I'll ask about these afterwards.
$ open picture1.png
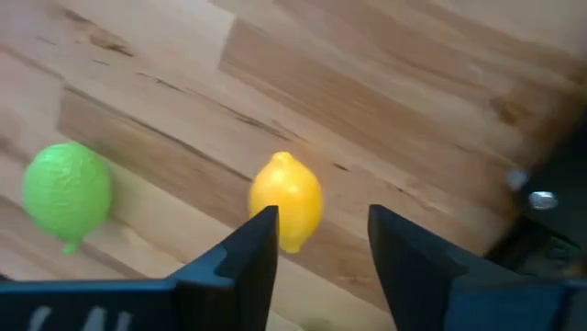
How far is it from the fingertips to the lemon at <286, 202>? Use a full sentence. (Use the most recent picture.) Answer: The Euclidean distance from the gripper fingertips to the lemon at <286, 202> is 54 millimeters.
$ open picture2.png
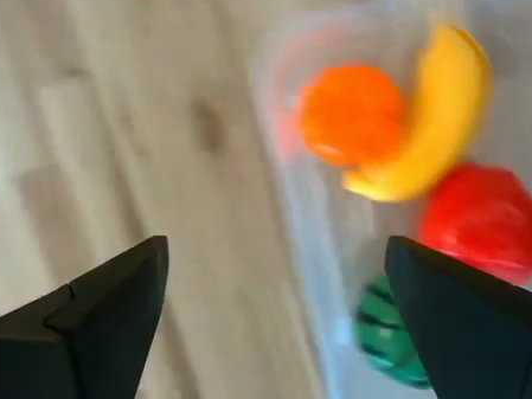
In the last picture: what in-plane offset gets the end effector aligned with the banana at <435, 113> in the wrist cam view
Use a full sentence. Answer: The lateral and vertical move bringing the gripper in line with the banana at <435, 113> is 76 millimeters to the right and 28 millimeters up.
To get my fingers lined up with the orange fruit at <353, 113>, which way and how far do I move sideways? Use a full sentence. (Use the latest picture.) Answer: Seen from the wrist camera, the orange fruit at <353, 113> is offset from the fingertips by 40 millimeters to the right.
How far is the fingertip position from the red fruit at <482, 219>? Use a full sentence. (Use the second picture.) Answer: The red fruit at <482, 219> lies roughly 120 millimeters from the fingertips.
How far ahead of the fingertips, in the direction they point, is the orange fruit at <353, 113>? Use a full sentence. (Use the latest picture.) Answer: The forward distance from the fingertips along the gripper's pointing direction to the orange fruit at <353, 113> is 93 millimeters.
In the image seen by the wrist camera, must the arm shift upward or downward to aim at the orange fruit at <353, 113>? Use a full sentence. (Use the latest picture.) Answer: The gripper, to aim squarely at the orange fruit at <353, 113>, must move in the image up.
